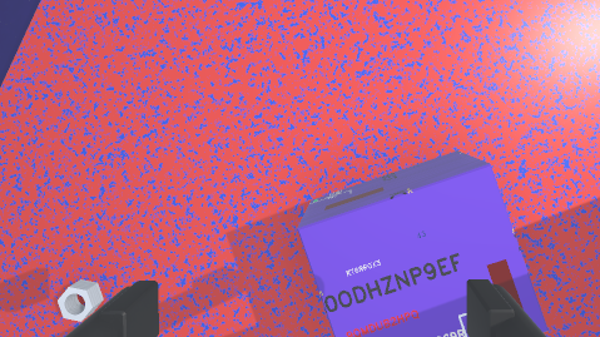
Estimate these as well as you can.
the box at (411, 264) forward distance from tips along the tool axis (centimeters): 6.3
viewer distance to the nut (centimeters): 23.2
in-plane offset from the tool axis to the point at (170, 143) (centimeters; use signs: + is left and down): [+9.9, -3.4]
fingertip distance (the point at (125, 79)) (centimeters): 19.4
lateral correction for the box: right
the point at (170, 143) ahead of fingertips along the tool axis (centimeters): 12.5
